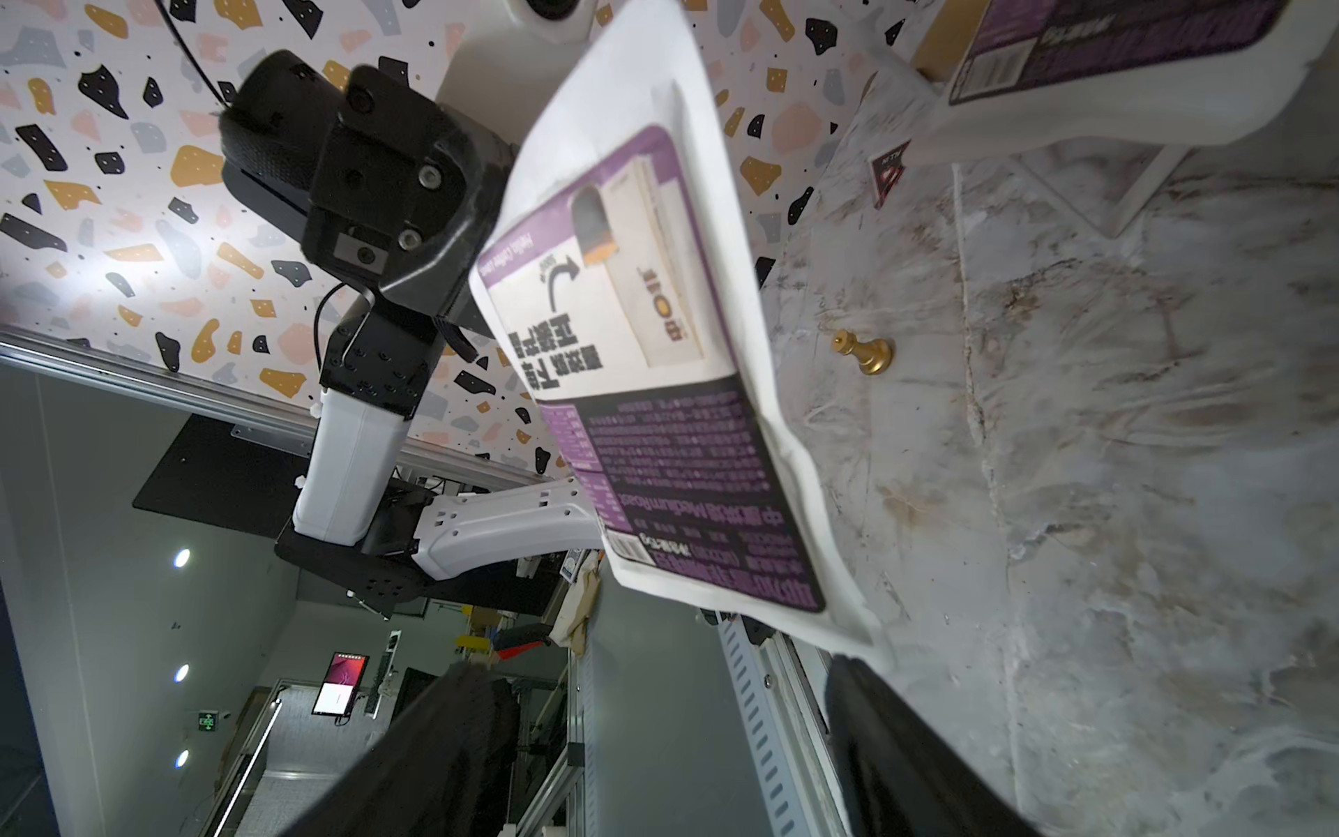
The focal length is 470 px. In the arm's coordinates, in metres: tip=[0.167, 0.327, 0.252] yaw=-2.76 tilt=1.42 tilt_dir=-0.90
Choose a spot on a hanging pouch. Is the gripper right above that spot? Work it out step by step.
Hanging pouch: pixel (653, 363)
Where the gripper would land: (1232, 797)
Error right in the image: about 0.029 m, after correcting for the viewing angle (in raw pixels, the point is left of the landing spot)
Error up in the image: about 0.053 m
Image right, in the arm's axes = (cos(yaw), sin(yaw)) = (cos(-2.76), sin(-2.76)) = (-0.928, -0.372)
Image up, in the arm's axes = (-sin(yaw), cos(yaw)) = (0.372, -0.928)
Move = error right * image right + error up * image up = 0.029 * (-0.928, -0.372) + 0.053 * (0.372, -0.928) = (-0.007, -0.060) m
Target = tip + move = (0.167, 0.327) + (-0.007, -0.060) = (0.160, 0.267) m
Distance to move = sqrt((-0.007)^2 + (-0.060)^2) = 0.060 m
Lined up (within 0.02 m)? 0.060 >= 0.02, so no
